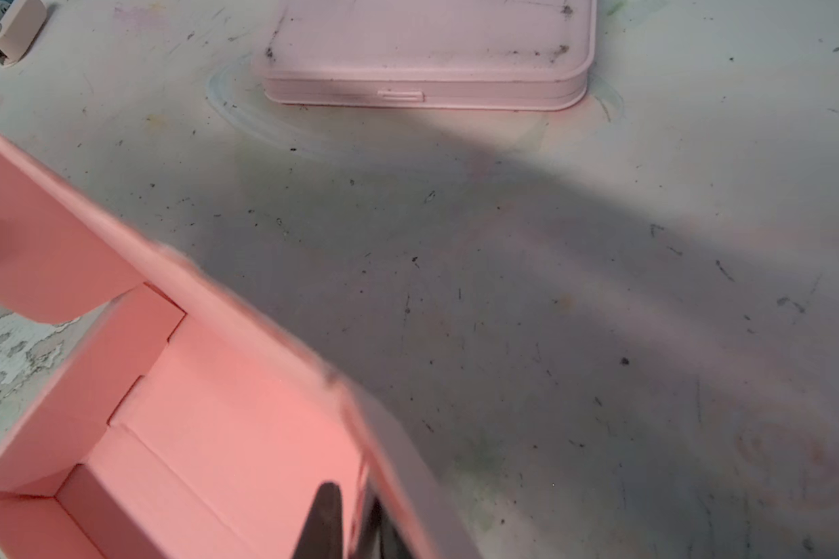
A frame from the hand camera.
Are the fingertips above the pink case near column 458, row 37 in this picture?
No.
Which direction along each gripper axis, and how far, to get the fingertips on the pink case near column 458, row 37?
6.3 cm right; 6.7 cm up; 22.1 cm forward.
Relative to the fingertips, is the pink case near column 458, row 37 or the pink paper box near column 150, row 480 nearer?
The pink paper box.
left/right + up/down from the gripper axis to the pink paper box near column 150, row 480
9.4 cm left; 10.4 cm down.
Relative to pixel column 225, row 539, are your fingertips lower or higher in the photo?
Higher.
